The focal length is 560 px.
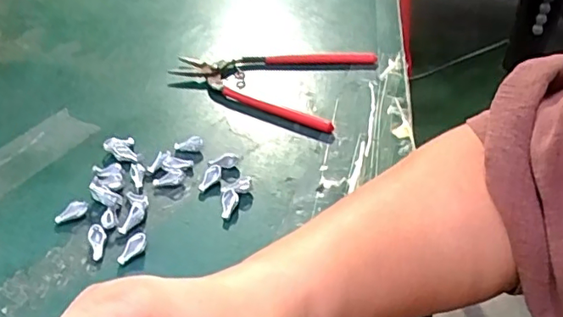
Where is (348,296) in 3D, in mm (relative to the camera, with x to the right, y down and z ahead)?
(28, 58, 236)

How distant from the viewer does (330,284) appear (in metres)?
0.230

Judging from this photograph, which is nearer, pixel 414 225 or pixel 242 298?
pixel 242 298

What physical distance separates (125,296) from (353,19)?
438mm

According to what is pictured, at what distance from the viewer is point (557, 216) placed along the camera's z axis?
26.5 centimetres

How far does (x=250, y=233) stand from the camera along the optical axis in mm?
346

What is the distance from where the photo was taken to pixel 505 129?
289 millimetres

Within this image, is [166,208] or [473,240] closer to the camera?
[473,240]

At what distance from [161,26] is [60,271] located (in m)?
0.288

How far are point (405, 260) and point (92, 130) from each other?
269 mm

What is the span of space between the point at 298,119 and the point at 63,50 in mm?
237

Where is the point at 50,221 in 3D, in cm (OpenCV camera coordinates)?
(-14.5, 4.0, 35.1)

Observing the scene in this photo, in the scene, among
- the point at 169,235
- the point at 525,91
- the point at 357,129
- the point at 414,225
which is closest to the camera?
the point at 414,225

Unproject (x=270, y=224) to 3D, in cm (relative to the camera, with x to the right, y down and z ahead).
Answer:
(-0.7, 4.1, 35.3)

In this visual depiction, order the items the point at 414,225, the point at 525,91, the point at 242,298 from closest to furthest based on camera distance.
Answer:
the point at 242,298
the point at 414,225
the point at 525,91

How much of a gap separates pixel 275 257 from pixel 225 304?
0.045m

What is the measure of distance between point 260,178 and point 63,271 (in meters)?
0.136

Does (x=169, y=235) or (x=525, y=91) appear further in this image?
(x=169, y=235)

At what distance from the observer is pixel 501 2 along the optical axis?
224.9 cm

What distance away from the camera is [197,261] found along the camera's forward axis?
33.3cm

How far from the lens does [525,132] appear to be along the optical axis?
11.31 inches

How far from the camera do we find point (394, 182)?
290 millimetres

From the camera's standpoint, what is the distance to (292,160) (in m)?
0.394
